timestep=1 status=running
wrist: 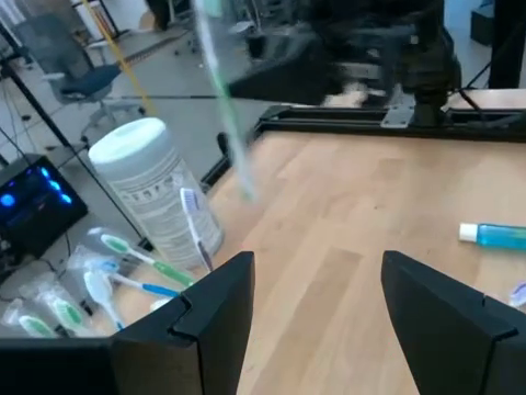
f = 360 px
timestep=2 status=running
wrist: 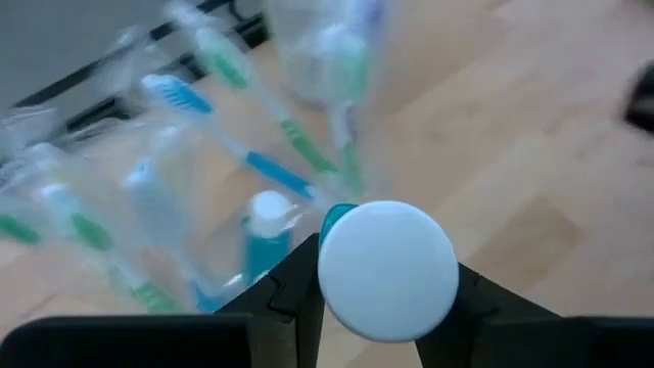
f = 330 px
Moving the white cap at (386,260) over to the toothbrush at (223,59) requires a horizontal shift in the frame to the left.
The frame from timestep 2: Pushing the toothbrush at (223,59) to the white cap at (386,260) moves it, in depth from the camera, closer
